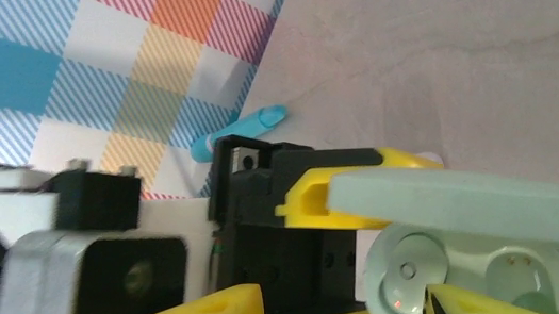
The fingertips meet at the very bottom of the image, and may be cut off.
(1) To aim at the lid @ (469, 205), where should the TCP go, across and up or down? Measure in centimetres.
Solution: 2.2 centimetres right, then 3.1 centimetres up.
(2) Q: in the gripper frame, how should the end effector translate to align with the case @ (538, 279)? Measure in centimetres.
Solution: 4.6 centimetres right, then 0.2 centimetres up.
(3) how far ahead along the gripper direction is the case @ (538, 279)
Measure in centimetres.
Solution: Around 0.6 centimetres.
